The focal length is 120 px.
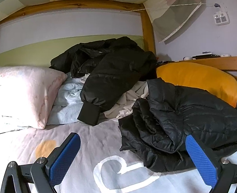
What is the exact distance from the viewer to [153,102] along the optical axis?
0.22 m

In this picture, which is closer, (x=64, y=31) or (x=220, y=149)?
(x=220, y=149)

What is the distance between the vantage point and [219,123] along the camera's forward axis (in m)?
0.16

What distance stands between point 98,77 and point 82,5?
784mm

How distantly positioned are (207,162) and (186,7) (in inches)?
35.26

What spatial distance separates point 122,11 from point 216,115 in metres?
1.22

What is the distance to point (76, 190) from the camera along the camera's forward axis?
0.17 meters

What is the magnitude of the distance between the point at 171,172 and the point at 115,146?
171 millimetres

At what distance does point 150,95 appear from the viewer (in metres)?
0.23

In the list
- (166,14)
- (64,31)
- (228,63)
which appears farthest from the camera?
(64,31)

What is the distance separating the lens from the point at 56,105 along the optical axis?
2.008 feet

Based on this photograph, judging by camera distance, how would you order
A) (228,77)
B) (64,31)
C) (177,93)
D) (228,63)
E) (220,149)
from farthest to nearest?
(64,31) > (228,63) > (228,77) > (177,93) > (220,149)

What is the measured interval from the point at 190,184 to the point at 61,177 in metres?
0.19

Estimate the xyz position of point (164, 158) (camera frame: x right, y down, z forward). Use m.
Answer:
(0.068, 0.095, 0.164)

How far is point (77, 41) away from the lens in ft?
2.98

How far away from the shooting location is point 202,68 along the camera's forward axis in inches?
18.36

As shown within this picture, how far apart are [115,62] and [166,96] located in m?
0.45

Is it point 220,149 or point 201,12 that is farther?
point 201,12

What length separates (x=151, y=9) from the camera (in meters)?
0.88

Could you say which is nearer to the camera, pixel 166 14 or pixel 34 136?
pixel 34 136

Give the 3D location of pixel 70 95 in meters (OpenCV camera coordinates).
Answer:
(-0.264, -0.005, 0.642)

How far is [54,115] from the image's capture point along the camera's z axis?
536 millimetres

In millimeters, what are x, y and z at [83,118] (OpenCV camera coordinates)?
(-150, 92, 508)
